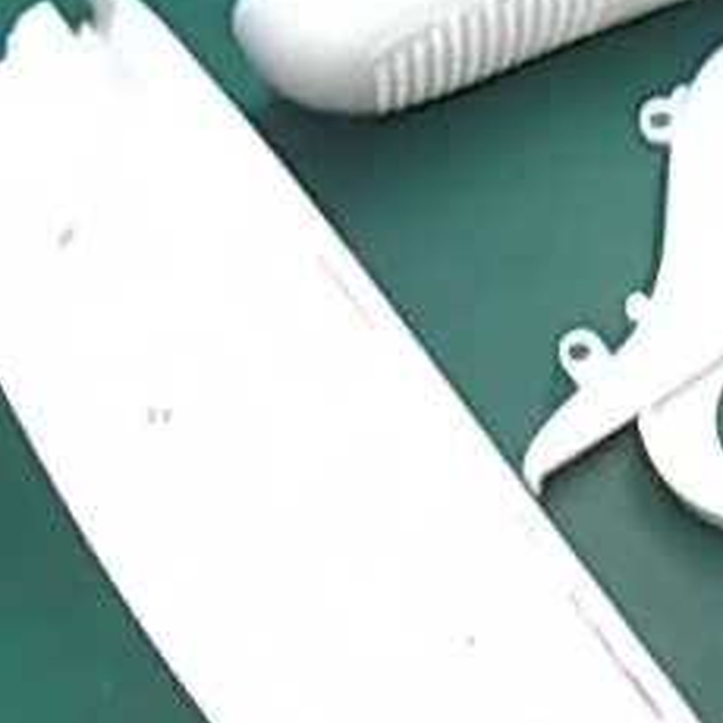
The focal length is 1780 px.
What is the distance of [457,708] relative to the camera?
25.5 centimetres

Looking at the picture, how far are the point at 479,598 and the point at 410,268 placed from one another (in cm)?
5.8

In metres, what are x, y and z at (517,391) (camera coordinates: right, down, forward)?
(0.024, 0.005, 0.279)

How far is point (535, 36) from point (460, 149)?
2.5 centimetres

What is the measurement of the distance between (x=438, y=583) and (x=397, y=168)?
0.238ft

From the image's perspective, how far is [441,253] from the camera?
0.29m

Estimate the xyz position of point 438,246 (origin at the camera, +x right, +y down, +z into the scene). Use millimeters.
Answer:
(12, -18, 287)

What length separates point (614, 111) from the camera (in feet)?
0.98

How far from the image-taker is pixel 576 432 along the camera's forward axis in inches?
10.84

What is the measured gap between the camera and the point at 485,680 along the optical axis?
0.838ft

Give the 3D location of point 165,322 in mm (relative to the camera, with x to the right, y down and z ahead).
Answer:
(-28, -5, 263)

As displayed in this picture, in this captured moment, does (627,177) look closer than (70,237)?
No

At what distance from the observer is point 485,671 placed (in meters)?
0.26

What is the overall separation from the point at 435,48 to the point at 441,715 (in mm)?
100

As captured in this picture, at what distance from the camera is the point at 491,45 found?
0.28m

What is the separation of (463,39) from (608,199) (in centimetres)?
3.9

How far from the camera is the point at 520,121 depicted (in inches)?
11.65

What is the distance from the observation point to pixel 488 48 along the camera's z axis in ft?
0.91
